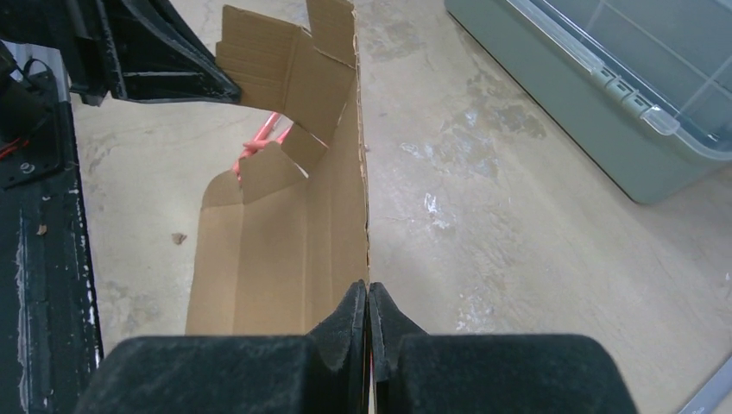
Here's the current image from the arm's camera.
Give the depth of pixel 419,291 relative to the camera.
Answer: 36.3 centimeters
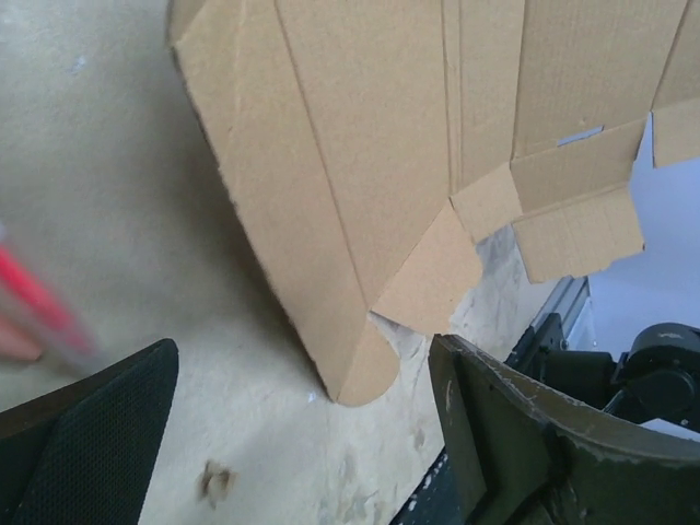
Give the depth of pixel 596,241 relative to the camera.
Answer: 33.2 centimeters
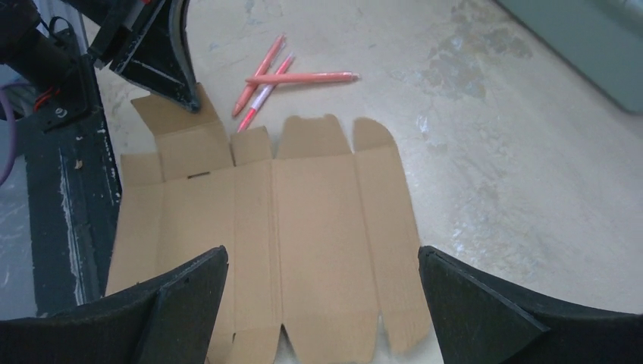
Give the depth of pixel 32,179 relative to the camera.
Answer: 42.3 centimeters
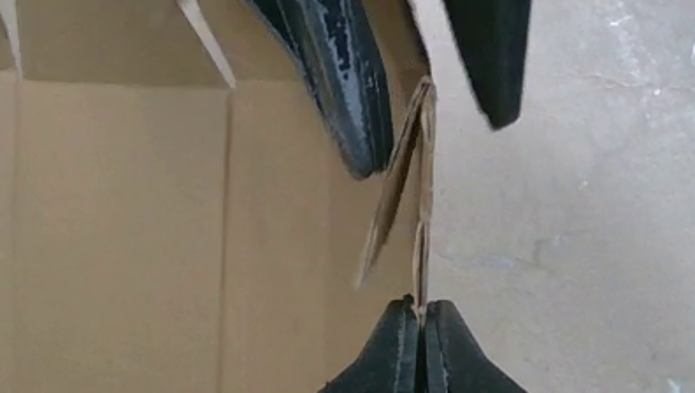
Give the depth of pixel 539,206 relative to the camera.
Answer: 31.6 centimeters
